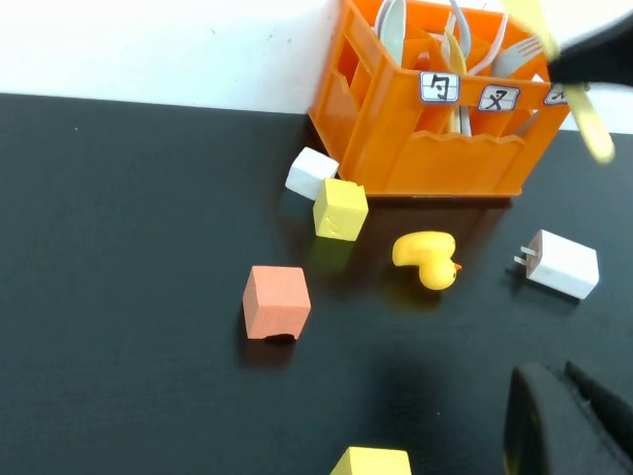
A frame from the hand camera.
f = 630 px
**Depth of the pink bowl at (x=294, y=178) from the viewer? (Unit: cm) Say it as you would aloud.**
pink bowl not found

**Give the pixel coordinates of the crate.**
(x=443, y=158)

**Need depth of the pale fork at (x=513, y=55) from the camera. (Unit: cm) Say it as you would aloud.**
fifty-seven centimetres

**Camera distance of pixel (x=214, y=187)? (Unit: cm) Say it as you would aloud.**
fifty-four centimetres

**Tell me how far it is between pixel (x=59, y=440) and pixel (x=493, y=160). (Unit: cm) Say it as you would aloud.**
forty-five centimetres

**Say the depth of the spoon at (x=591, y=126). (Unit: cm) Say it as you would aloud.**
forty-five centimetres

